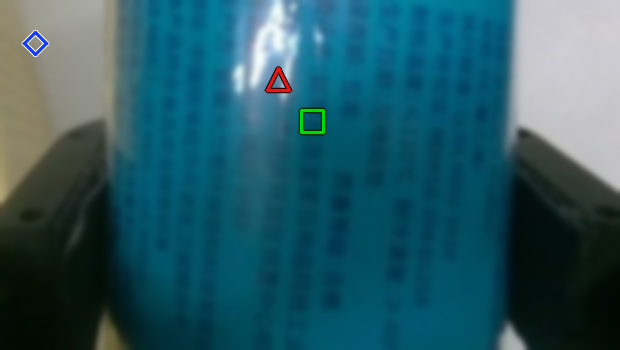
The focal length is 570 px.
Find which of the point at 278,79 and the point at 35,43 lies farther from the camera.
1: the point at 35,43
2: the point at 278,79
1: the point at 35,43

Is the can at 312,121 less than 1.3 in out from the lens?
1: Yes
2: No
2: No

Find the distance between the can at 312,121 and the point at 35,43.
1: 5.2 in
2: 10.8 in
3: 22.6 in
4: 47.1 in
2: 10.8 in

